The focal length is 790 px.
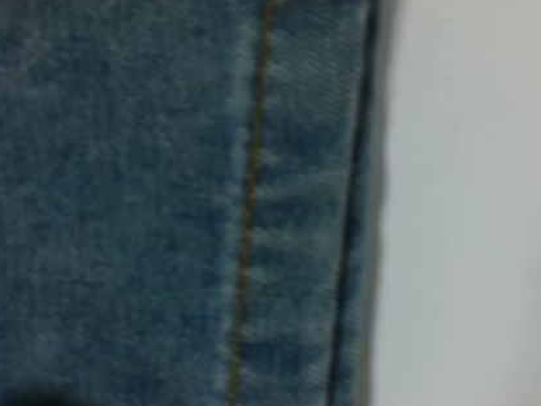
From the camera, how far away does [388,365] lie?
14.8 centimetres

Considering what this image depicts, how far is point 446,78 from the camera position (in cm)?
14.6

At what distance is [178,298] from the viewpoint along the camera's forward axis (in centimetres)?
13.9

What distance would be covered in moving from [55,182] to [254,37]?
4.2 cm

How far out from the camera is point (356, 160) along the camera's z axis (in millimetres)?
143

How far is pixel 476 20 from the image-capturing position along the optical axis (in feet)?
0.478

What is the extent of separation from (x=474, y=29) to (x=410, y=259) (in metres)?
0.043

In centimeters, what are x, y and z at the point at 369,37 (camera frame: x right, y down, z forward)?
(1.8, -3.0, 14.3)

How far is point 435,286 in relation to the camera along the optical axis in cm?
14.8

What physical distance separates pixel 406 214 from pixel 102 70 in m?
0.060

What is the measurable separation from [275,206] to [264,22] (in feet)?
0.102

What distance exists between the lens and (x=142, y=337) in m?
0.139

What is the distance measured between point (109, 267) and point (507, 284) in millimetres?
74

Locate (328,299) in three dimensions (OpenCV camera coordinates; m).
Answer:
(0.010, 0.017, 0.141)

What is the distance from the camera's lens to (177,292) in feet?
0.457

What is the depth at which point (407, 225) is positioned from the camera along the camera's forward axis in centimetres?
14.7

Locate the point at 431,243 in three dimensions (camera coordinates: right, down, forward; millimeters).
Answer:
(30, 8, 147)
